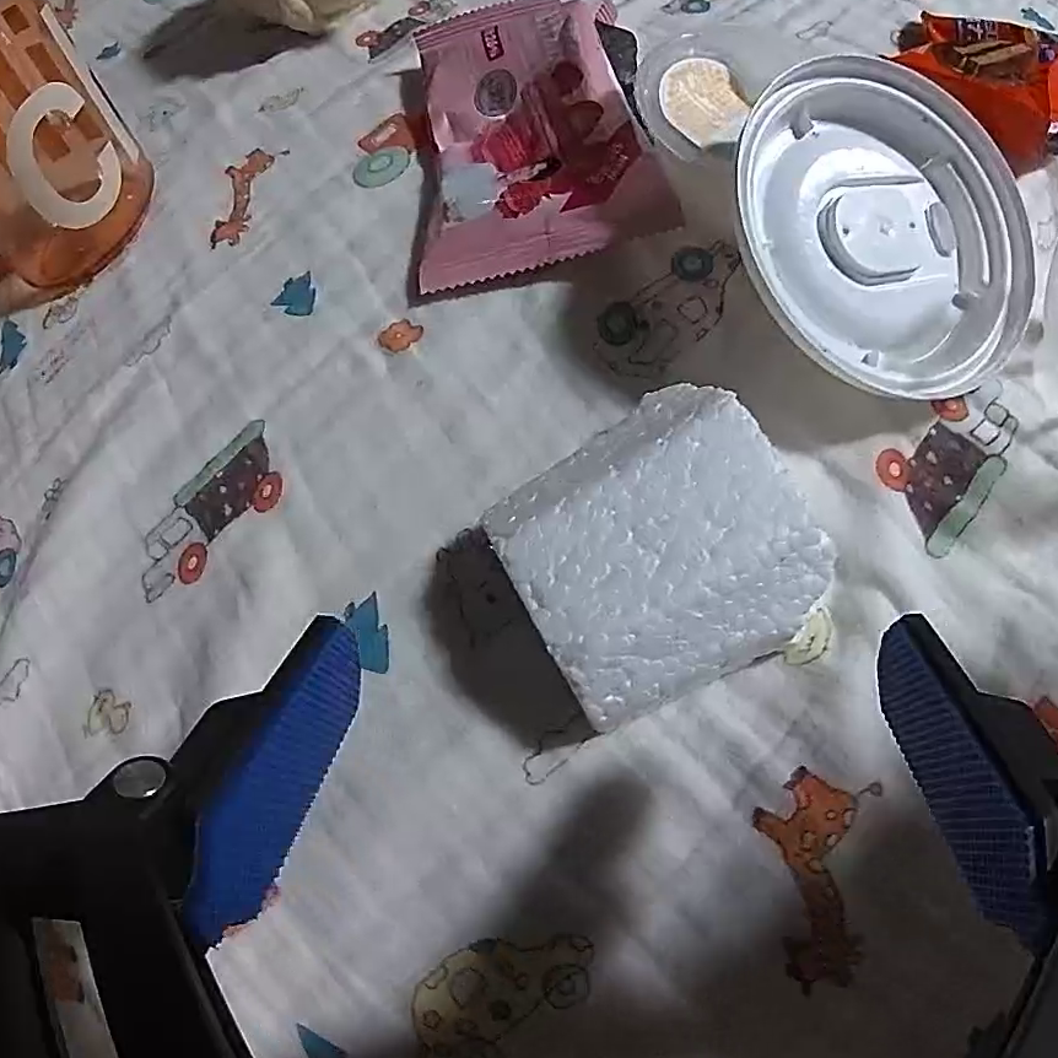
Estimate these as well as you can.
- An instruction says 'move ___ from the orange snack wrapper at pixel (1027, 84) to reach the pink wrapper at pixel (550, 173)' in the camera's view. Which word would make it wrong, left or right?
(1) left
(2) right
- (2)
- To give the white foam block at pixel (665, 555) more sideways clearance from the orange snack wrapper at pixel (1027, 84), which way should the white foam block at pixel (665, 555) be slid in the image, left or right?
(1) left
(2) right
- (1)
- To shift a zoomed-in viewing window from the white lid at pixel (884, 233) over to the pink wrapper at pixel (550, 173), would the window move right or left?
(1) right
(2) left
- (2)
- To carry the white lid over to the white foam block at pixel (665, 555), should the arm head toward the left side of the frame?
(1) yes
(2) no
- (1)
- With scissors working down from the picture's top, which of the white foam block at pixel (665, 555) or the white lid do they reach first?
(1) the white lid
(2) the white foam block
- (1)
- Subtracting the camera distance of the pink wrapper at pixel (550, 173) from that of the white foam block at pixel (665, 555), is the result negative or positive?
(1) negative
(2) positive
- (1)
